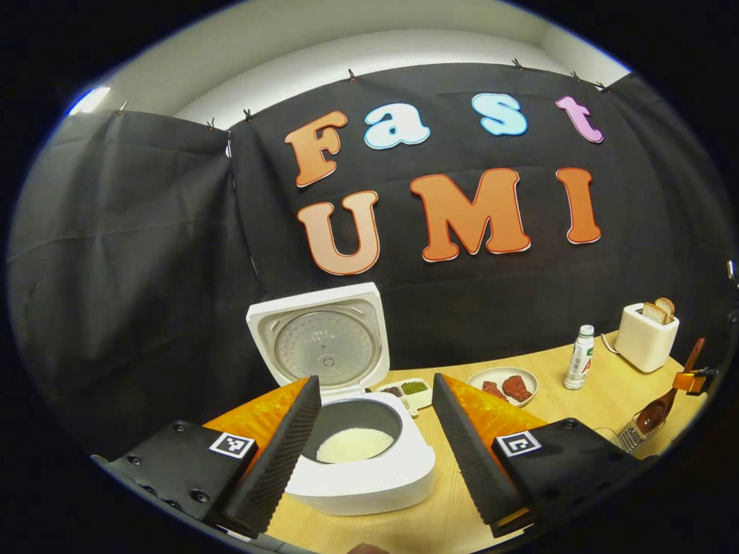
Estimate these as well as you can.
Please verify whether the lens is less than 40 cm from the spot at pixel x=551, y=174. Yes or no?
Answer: No.
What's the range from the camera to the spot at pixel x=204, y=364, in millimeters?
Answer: It's roughly 647 mm from the lens.
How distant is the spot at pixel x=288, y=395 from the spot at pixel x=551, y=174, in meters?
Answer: About 0.944 m, straight-line.
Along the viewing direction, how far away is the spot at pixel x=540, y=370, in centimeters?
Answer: That's 55.0 cm.
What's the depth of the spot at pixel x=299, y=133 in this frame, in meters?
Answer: I'd say 0.862 m.
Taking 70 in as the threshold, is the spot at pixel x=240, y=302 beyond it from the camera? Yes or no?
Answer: No.
